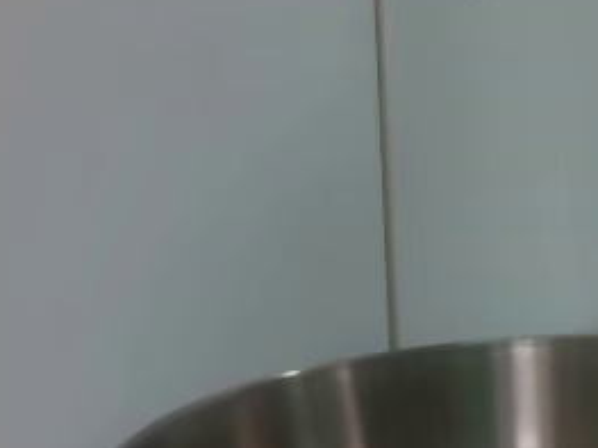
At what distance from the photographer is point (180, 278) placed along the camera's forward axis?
62.2 cm

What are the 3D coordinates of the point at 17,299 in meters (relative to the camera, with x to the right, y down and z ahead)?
(-0.113, 0.031, 0.574)

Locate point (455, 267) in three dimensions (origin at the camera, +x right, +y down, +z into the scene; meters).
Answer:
(0.083, 0.023, 0.732)

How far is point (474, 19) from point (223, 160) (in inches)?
6.85

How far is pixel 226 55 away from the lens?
628mm

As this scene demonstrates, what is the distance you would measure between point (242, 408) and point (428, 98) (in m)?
0.37

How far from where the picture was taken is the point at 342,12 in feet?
2.19

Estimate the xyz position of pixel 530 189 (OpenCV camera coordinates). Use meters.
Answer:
(0.129, -0.019, 0.765)

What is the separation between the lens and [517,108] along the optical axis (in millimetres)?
752

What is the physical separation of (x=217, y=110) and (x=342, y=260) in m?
0.10

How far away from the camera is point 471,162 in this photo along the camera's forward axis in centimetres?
73.2

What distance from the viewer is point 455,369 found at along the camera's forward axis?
398 millimetres

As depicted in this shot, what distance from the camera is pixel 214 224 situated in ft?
2.07

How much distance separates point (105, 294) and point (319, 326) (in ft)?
0.40

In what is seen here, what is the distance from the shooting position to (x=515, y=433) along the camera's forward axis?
0.40 m

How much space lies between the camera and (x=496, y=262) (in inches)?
29.63

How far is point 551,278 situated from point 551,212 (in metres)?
0.04
